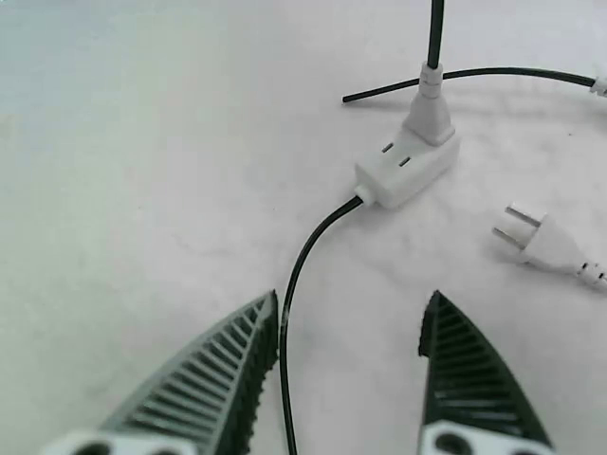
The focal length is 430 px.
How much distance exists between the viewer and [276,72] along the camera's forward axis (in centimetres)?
26.8

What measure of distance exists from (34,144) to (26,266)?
0.305 feet

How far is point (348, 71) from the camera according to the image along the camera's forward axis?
0.254m

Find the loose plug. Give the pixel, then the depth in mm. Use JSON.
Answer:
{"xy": [540, 243], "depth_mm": 191}

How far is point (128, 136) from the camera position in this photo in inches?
10.95

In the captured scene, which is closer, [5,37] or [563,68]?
[563,68]

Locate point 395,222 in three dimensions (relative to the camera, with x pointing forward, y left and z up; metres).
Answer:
(0.211, -0.045, 0.003)

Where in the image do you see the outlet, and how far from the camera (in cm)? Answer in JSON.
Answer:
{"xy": [408, 170], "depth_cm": 20.6}

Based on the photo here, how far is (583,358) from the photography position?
0.557 ft

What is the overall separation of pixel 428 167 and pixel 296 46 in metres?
0.125

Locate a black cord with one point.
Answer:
(289, 285)

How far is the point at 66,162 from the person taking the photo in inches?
11.14

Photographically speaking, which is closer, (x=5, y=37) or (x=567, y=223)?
(x=567, y=223)

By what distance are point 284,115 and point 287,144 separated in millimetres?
21

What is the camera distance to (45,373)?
0.226 metres

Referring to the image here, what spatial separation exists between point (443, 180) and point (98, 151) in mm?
215

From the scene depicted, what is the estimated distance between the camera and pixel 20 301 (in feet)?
0.816

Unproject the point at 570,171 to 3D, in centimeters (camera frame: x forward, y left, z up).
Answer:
(20.0, -12.3, 2.7)

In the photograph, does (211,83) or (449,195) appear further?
(211,83)

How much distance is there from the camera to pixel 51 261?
0.254 m
